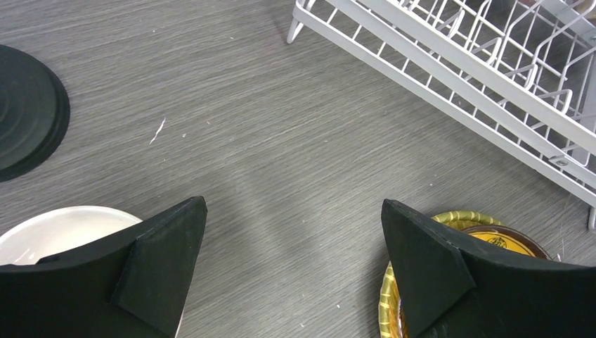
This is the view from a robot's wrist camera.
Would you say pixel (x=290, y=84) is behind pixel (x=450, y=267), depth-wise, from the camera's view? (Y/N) Y
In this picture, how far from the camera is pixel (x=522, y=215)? Around 320mm.
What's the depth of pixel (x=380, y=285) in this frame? Approximately 271mm.
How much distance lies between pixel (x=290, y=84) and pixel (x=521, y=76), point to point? About 234mm.
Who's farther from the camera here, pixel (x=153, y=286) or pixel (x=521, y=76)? I think pixel (x=521, y=76).
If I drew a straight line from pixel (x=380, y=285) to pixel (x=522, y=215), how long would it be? About 180mm apart.
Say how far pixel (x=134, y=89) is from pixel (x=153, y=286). Estimated: 217mm.
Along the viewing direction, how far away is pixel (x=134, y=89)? It's 260mm away.
